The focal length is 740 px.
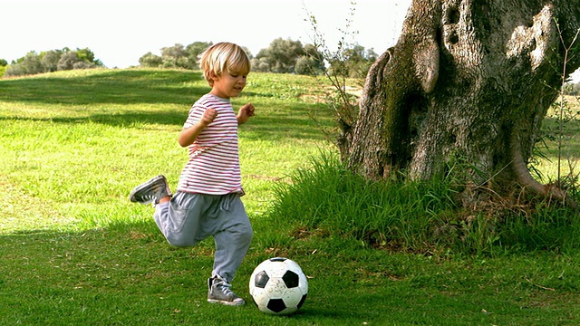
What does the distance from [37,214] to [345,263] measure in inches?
205

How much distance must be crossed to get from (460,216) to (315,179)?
5.07 feet

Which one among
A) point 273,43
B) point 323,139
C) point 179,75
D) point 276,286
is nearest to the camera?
point 276,286

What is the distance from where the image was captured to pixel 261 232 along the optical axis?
7.27 metres

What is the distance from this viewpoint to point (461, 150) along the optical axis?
6930 millimetres

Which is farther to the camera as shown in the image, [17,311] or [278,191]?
[278,191]

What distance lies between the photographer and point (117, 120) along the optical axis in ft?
57.1

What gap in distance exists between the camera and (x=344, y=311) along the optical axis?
514 centimetres

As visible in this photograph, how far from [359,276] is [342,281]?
220 millimetres

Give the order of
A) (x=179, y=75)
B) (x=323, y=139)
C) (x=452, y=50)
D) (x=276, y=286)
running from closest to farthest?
(x=276, y=286) < (x=452, y=50) < (x=323, y=139) < (x=179, y=75)

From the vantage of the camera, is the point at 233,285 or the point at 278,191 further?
the point at 278,191

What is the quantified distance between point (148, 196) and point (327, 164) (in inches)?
99.2

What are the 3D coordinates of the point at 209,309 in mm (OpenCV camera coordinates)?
(-550, 1003, 5062)

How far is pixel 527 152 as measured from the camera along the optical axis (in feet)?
23.8

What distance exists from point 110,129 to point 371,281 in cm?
1161

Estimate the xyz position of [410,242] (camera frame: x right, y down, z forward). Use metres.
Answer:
(1.10, 0.72, 6.69)

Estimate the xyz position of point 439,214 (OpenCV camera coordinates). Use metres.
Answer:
(1.35, 0.47, 6.71)

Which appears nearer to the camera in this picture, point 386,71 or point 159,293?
point 159,293

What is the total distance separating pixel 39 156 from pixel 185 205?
31.9 feet

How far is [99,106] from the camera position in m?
19.8

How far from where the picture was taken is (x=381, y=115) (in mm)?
7203

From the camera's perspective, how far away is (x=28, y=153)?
14219 mm

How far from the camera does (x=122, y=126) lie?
17.0 meters
